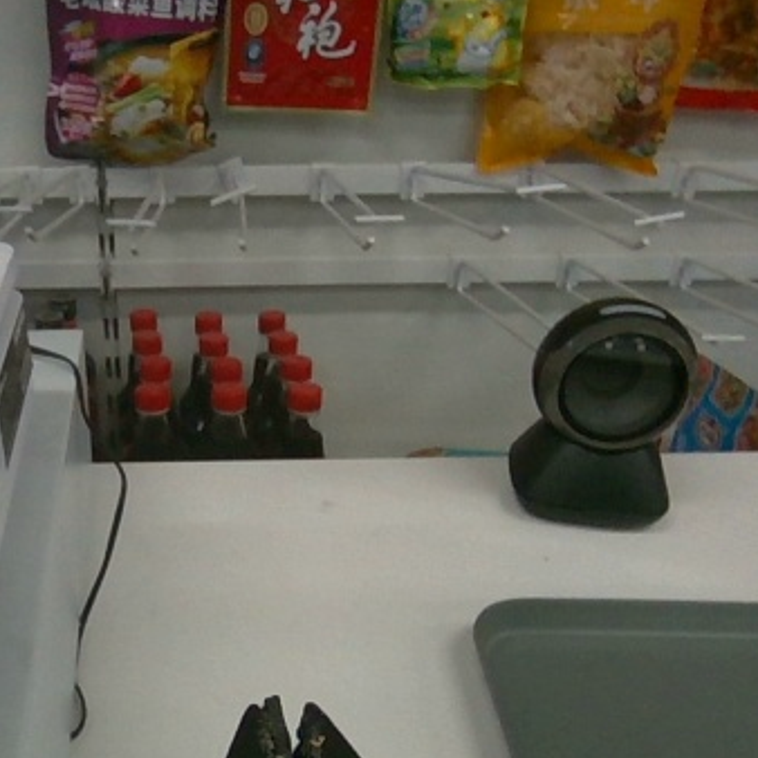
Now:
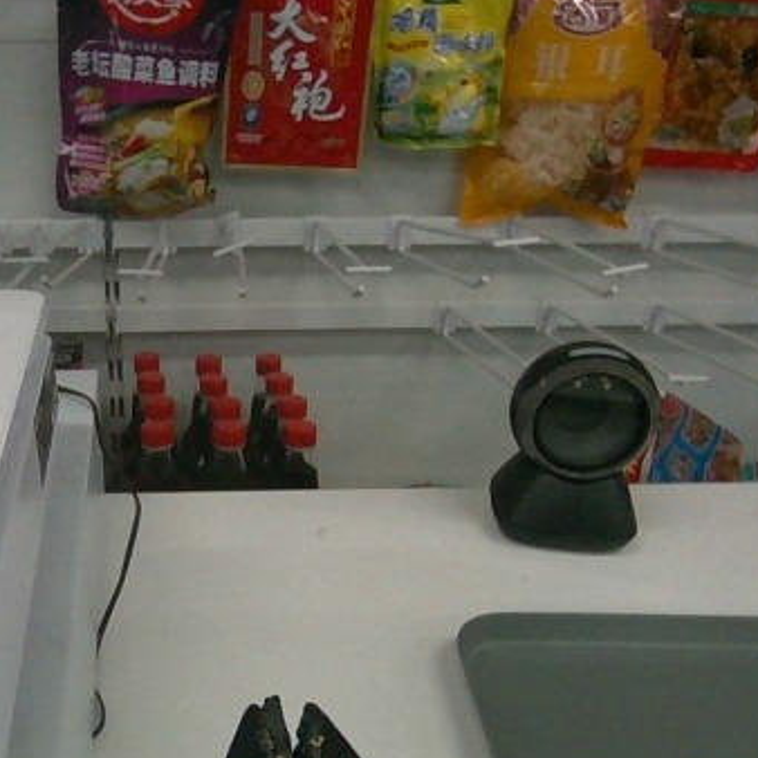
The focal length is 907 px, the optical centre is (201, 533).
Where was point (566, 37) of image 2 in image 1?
out of view
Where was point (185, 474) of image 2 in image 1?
[182, 439]
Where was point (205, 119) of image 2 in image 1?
[203, 57]
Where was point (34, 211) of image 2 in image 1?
[23, 158]
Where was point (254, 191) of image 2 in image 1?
[257, 136]
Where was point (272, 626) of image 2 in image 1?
[271, 612]
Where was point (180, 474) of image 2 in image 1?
[178, 439]
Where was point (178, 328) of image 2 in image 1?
[176, 284]
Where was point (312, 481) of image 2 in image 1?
[317, 448]
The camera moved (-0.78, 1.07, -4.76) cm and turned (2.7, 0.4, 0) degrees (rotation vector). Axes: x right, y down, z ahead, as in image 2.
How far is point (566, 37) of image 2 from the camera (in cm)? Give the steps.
Match in image 1: out of view, so can't triangulate
Depth by eye ≈ 90.3 cm
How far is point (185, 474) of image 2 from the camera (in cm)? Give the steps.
Match in image 1: (182, 439)
Lens distortion: small
Without the rotation = (182, 439) rotated by (-2.7, -0.4, 0) degrees = (176, 482)
Disparity in x = 176 - 185 = -9 px, too small to triangulate
Depth by eye ≈ 89.3 cm
